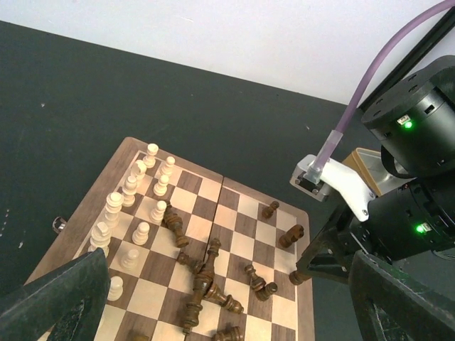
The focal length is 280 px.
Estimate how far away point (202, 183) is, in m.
0.376
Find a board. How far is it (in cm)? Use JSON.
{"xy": [217, 207], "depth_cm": 36.0}
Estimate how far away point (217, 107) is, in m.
0.549
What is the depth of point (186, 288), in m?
0.279
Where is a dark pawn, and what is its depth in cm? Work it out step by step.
Location: (267, 212)
Endpoints: (263, 217), (277, 202)
Size in pixels = √((277 - 263)² + (217 - 202)²) = 21 px
Actual size ≈ 2.9 cm
Depth = focal length · actual size / size in pixels = 280 · 2.9 / 21 = 38.7 cm
